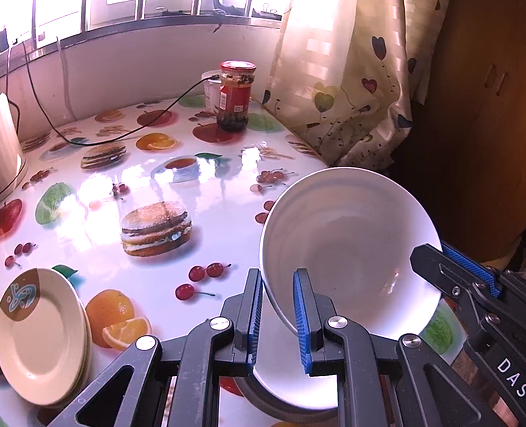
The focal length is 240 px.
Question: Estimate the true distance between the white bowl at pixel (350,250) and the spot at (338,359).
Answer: Roughly 103 mm

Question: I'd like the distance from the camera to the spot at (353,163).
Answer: Roughly 589 mm

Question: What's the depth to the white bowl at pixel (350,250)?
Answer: Roughly 158 mm

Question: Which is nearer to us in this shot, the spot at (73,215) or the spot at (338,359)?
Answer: The spot at (338,359)

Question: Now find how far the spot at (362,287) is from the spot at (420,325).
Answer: Roughly 55 mm

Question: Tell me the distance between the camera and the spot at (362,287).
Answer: Roughly 153 mm

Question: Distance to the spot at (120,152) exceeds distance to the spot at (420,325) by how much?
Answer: Roughly 274 mm

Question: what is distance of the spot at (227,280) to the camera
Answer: Roughly 252 mm

